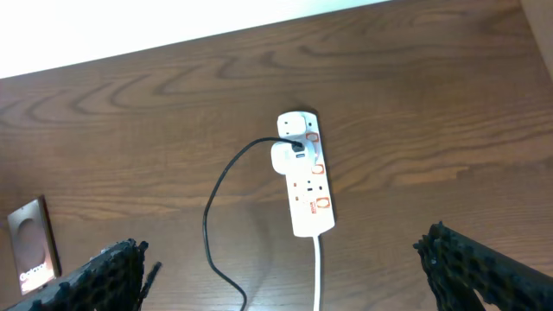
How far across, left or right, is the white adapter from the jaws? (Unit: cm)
Right 3.8cm.
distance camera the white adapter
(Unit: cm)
42.9cm.
